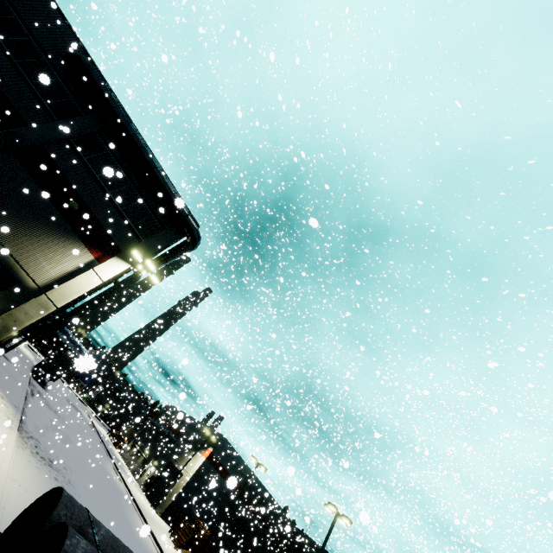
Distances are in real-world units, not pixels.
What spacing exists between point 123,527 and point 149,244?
1970 centimetres

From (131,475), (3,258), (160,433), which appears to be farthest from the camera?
(160,433)

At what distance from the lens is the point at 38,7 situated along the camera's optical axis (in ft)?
53.4

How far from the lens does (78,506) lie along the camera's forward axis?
3.53 meters

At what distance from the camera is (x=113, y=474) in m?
30.9

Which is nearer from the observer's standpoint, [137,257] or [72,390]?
[137,257]

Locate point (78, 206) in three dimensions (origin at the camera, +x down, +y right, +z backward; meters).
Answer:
(-4.04, -11.52, -16.06)

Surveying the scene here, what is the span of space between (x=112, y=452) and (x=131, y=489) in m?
14.3

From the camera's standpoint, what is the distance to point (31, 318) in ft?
46.0

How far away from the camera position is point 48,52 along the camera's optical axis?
1628 cm

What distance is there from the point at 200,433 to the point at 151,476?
816 cm

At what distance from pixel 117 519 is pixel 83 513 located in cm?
2275

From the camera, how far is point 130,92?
33.9ft

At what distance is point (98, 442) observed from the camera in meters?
40.4

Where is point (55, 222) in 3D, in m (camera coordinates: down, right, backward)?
(-3.00, -12.26, -15.36)

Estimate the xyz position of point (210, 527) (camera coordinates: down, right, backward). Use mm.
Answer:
(33362, -8786, -36750)

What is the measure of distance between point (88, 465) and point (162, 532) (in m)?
10.2

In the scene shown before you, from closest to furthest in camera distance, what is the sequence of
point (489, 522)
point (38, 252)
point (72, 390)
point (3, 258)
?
point (489, 522) → point (3, 258) → point (38, 252) → point (72, 390)

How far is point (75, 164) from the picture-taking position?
16344 millimetres

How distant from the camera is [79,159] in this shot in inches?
651

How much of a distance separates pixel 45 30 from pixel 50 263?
14.0 meters

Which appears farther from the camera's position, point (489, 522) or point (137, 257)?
point (137, 257)

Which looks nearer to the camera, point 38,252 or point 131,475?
point 38,252
